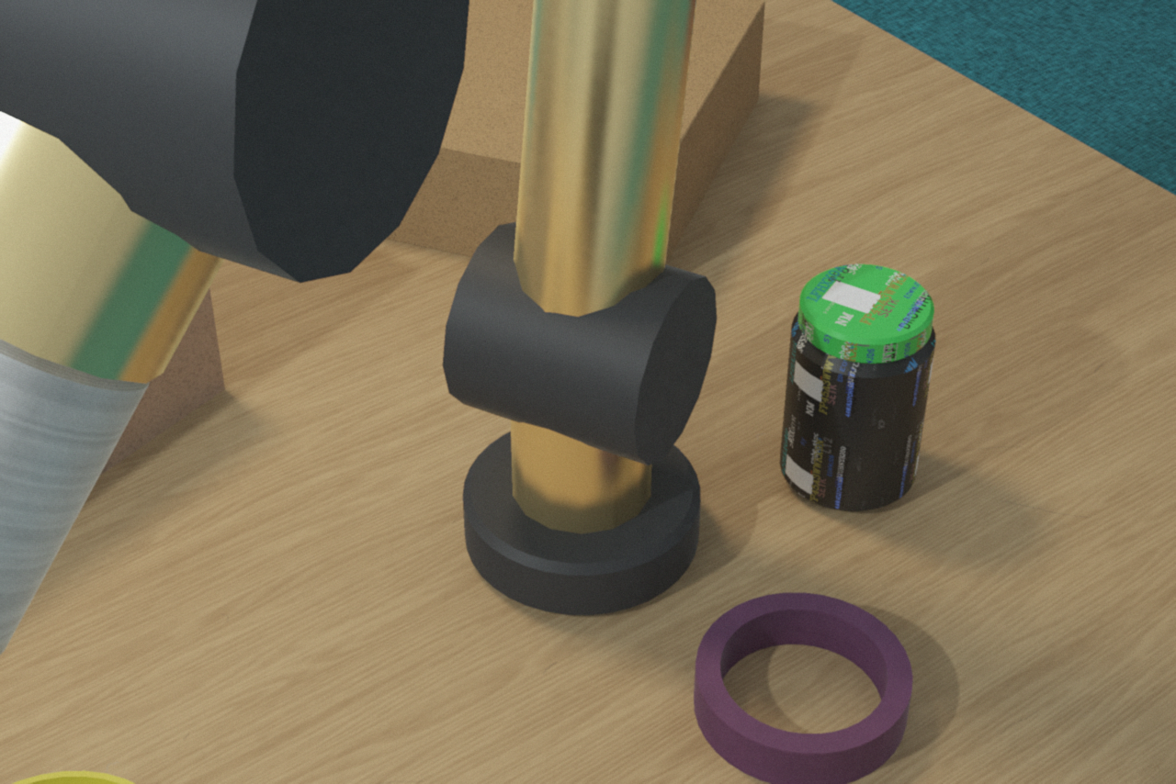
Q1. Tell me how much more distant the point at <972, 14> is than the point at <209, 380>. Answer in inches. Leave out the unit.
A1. 70.4

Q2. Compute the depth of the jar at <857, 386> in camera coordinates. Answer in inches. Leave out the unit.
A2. 36.5

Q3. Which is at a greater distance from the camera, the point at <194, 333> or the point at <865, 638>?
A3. point at <194, 333>

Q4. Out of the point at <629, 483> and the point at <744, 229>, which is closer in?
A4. point at <629, 483>

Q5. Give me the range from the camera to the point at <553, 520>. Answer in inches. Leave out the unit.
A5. 36.3

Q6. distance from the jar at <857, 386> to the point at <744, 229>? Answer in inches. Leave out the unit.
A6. 10.9

